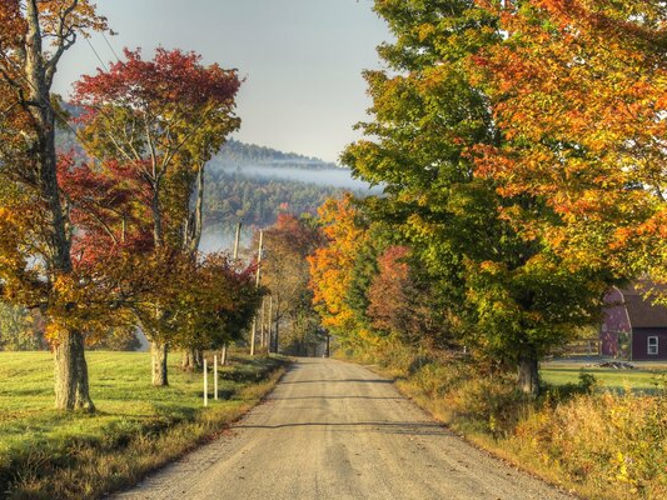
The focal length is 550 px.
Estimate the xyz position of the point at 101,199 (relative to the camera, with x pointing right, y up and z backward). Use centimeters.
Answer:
(-854, 187, -2031)

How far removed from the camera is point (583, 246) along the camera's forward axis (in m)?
9.67

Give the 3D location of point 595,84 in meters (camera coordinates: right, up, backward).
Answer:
(4.11, 2.61, -8.72)

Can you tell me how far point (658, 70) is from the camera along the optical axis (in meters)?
8.05

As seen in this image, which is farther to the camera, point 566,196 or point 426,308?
point 426,308

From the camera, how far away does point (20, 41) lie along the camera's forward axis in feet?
43.7

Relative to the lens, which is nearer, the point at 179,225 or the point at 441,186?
the point at 441,186

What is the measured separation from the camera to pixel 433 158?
14.7 metres

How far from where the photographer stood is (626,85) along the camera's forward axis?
325 inches

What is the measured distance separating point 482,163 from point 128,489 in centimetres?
928

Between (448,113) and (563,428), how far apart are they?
8088 millimetres

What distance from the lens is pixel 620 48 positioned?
8.56 meters

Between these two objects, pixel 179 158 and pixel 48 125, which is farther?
pixel 179 158

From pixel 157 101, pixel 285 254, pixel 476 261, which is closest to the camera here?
pixel 476 261

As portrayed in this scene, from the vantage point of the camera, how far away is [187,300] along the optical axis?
46.5ft

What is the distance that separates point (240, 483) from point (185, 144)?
59.9ft

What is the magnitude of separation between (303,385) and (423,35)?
54.5 feet

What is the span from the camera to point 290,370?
3660cm

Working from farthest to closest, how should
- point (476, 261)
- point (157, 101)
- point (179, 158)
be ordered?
point (179, 158)
point (157, 101)
point (476, 261)

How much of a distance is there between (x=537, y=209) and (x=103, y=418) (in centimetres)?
1130

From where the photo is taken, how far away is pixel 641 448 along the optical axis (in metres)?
8.90

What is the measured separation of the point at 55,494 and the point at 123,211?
48.8 feet

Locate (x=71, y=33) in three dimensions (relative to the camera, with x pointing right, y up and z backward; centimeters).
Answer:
(-714, 593, -1502)
